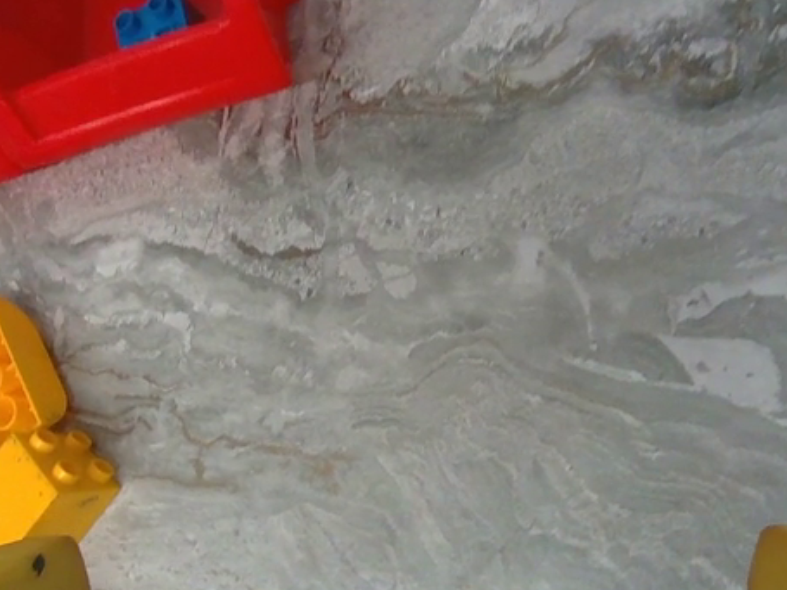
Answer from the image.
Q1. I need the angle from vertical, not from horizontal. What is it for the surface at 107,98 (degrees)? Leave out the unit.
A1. 38

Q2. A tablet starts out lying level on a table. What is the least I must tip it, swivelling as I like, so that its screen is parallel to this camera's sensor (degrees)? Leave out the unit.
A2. 23

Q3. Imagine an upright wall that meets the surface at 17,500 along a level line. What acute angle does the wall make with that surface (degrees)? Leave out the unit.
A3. 89

